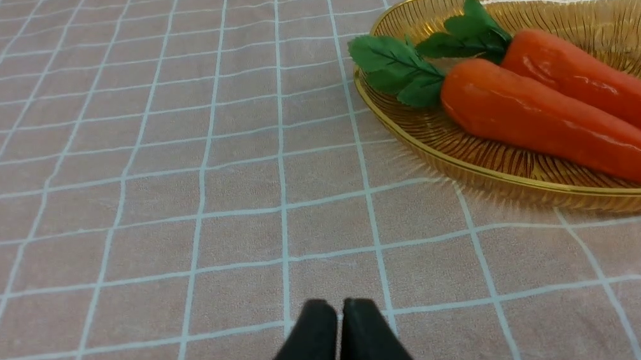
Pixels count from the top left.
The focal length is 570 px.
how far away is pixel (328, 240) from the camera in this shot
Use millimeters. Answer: 292 millimeters
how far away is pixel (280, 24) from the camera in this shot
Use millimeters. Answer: 475 millimeters
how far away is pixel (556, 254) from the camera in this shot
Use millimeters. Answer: 271 millimeters
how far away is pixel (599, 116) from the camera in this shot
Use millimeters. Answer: 295 millimeters
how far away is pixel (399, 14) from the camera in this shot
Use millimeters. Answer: 382 millimeters
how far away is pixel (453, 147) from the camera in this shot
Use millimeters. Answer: 327 millimeters
